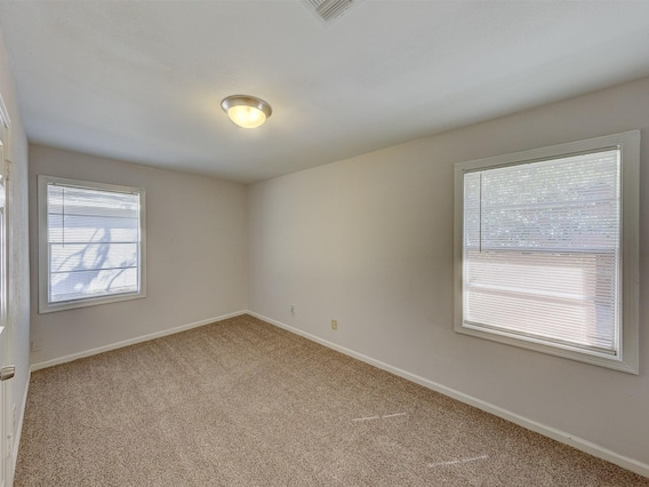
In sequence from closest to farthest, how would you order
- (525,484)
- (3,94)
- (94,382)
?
1. (3,94)
2. (525,484)
3. (94,382)

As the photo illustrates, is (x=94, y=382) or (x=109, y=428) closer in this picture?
(x=109, y=428)

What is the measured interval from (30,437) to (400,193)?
3.58 m

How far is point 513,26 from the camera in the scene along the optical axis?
51.4 inches

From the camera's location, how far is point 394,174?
112 inches

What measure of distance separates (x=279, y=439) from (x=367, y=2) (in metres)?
2.60

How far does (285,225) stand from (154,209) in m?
1.82

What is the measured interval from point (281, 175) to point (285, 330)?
2371 millimetres

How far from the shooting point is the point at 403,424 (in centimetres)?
212

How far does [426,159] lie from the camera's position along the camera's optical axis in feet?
8.57

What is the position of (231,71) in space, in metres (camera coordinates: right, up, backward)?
(-0.55, 1.01, -1.55)

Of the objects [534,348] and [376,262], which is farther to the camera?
[376,262]

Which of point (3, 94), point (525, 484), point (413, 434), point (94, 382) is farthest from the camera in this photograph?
point (94, 382)

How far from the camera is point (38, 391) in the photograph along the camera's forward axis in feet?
7.62

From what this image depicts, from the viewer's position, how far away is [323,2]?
3.71ft

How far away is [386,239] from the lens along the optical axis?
2.91 meters

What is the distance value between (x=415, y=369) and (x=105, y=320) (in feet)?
12.0

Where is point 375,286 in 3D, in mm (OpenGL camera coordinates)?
(562, -481, -3037)

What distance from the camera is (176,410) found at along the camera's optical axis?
2165mm

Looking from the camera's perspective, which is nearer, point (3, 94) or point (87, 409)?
point (3, 94)

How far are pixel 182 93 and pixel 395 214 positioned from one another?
7.01 ft

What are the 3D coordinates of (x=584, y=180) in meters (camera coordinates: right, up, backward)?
(1.75, 0.43, -1.89)

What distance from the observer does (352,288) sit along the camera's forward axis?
326 centimetres
